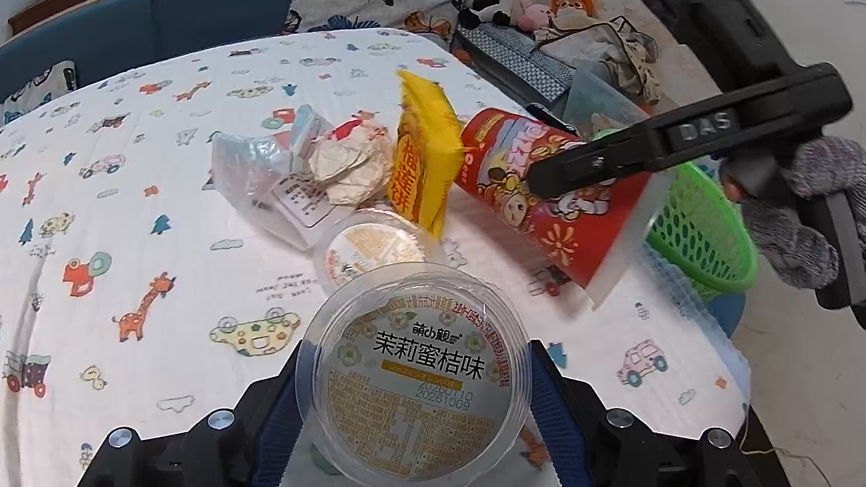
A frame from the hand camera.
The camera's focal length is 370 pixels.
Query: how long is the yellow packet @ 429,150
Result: 8.8 centimetres.
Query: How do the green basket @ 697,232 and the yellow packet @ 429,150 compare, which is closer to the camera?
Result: The yellow packet.
